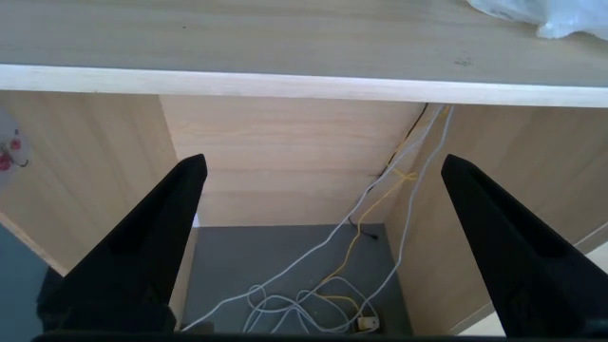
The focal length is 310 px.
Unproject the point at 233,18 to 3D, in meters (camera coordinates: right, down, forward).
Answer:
(-0.057, -0.131, 0.256)

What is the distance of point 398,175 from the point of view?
3.389ft

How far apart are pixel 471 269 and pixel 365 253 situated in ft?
1.507

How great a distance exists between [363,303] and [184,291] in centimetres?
59.7

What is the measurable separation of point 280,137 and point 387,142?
0.321 metres

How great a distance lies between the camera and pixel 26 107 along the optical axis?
1.183 feet

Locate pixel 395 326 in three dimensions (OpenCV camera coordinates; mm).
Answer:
(313, 497, 1033)

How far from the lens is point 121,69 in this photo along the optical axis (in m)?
0.194

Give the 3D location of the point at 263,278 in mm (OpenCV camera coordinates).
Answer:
(-133, 351, 1077)

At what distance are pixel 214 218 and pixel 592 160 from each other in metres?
1.044

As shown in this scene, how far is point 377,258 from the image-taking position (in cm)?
115.7

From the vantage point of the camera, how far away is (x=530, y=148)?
577 millimetres

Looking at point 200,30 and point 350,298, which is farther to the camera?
point 350,298

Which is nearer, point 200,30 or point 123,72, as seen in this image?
point 123,72

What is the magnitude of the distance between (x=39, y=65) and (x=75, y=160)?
1.011ft

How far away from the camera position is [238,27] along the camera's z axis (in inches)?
9.66

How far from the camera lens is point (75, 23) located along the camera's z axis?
0.228m

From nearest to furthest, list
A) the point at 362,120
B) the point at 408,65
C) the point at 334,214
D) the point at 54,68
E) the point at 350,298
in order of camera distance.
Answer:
the point at 54,68, the point at 408,65, the point at 362,120, the point at 350,298, the point at 334,214

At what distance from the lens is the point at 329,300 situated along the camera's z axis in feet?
3.479

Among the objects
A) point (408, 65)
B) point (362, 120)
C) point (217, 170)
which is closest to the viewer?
point (408, 65)

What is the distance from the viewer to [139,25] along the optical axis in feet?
0.766

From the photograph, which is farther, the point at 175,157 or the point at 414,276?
the point at 414,276

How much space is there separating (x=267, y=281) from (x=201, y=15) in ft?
3.140
